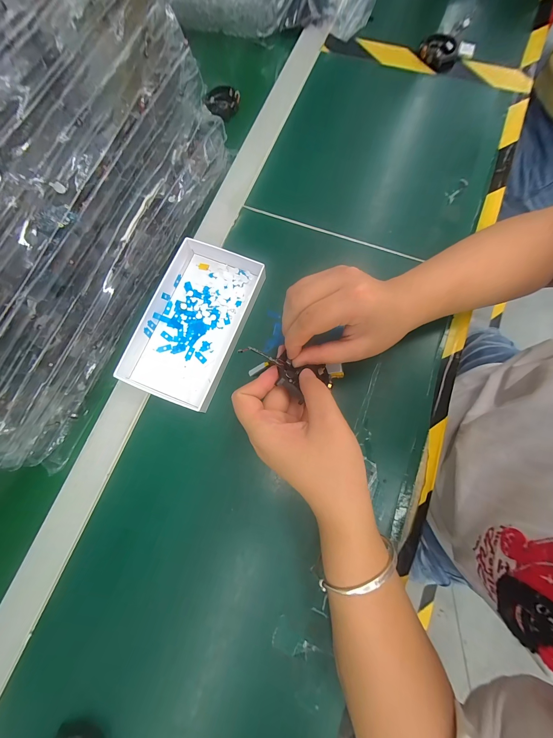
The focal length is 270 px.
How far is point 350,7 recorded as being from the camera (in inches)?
15.24

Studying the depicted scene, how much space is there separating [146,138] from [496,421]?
1.415 ft

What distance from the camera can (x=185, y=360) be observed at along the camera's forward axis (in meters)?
0.300

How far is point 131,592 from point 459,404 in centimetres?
48.9

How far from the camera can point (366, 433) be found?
0.907 feet

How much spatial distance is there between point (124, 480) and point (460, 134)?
27.22 inches

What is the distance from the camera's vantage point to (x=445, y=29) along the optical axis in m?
0.393

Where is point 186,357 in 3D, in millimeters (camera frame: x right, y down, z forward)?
(-101, -12, 300)

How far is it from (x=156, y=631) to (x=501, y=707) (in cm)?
33.7

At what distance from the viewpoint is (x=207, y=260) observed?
1.067 ft

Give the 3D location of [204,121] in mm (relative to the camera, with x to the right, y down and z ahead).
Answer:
(-85, -292, 316)

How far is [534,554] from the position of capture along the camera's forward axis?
0.584 ft

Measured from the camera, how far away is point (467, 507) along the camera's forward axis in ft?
0.872

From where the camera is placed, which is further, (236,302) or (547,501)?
(236,302)

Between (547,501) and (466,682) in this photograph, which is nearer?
(547,501)

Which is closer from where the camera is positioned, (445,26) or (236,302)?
(236,302)

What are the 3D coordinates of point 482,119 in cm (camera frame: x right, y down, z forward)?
(28.2, -34.1, 36.7)

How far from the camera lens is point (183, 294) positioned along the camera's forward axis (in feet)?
1.036

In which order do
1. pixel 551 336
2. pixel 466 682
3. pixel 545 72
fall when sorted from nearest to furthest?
pixel 551 336, pixel 545 72, pixel 466 682

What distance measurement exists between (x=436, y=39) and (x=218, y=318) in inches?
20.22

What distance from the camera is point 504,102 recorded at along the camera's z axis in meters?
0.366

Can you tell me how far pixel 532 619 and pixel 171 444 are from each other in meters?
0.444

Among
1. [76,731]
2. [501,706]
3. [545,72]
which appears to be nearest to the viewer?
[501,706]
